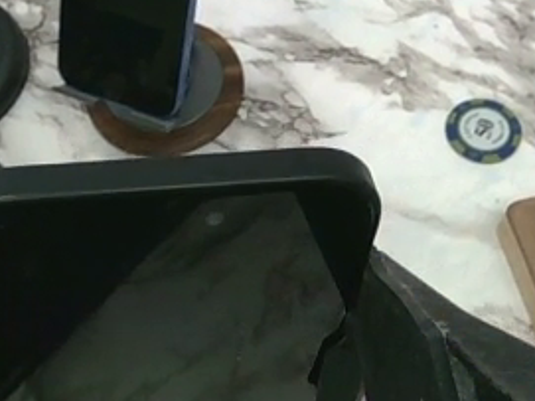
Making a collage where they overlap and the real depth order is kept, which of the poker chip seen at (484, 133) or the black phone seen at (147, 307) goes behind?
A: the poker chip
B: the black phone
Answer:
A
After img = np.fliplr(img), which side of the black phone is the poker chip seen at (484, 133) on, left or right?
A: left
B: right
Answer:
A
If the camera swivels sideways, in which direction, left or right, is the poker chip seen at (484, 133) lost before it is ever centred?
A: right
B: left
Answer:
B
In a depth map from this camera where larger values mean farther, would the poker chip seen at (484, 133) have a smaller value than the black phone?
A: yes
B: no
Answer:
B
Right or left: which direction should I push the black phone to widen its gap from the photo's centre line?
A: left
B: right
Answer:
A
